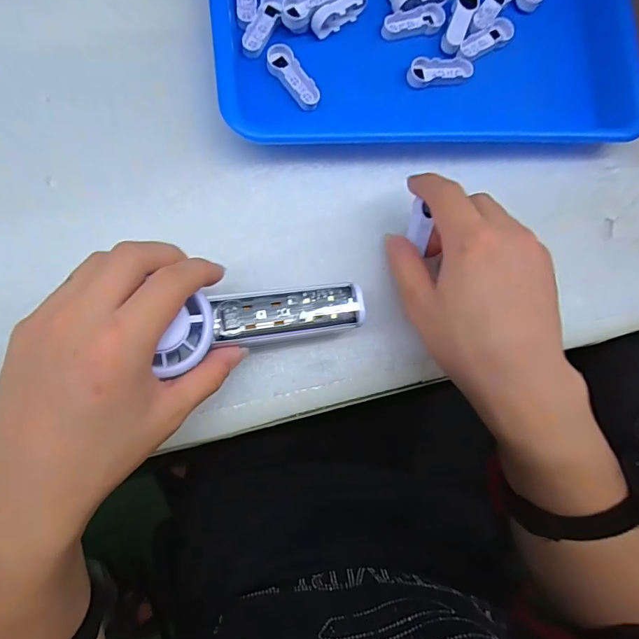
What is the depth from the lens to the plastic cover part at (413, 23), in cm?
32.3
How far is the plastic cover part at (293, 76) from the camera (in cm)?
30.4
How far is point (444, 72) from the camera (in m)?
0.322
